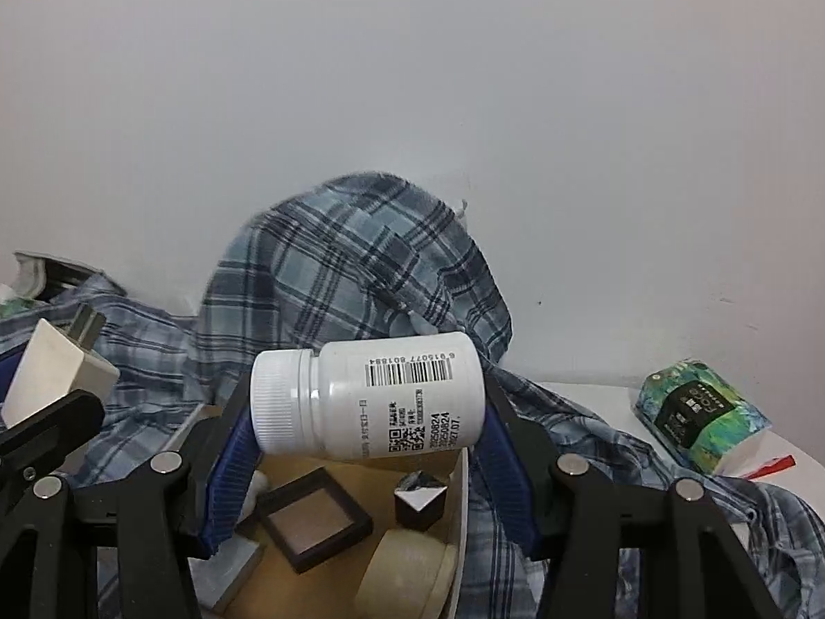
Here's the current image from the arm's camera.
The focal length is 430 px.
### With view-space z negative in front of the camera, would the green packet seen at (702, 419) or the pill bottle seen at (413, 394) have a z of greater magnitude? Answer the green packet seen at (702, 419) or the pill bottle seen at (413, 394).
The green packet.

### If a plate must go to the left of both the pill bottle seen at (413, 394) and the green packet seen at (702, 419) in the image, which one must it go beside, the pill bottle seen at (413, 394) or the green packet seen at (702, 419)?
The pill bottle.

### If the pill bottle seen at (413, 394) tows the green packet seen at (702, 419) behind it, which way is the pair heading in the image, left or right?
Left.

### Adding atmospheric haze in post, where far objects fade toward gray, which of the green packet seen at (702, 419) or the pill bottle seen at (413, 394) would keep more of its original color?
The pill bottle.

